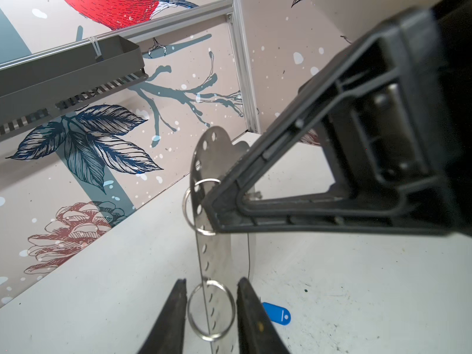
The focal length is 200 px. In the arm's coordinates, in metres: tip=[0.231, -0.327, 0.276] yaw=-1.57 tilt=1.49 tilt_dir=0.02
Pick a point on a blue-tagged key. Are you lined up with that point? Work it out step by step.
Blue-tagged key: at (277, 313)
Going straight down, the gripper lands: below the picture
Gap right in the picture ~ 0.040 m
Gap up in the picture ~ 0.102 m
Picture right, in the arm's axes = (cos(yaw), sin(yaw)) = (cos(-1.57), sin(-1.57)) = (0.001, -1.000)
Picture up, in the arm's axes = (-sin(yaw), cos(yaw)) = (1.000, 0.001)
Move = gap right * picture right + gap up * picture up = 0.040 * (0.001, -1.000) + 0.102 * (1.000, 0.001) = (0.102, -0.040) m
Target = tip + move = (0.231, -0.327) + (0.102, -0.040) = (0.333, -0.367) m
Distance to move = sqrt(0.102**2 + (-0.040)**2) = 0.110 m
Lined up (within 0.02 m)? 0.110 >= 0.02, so no
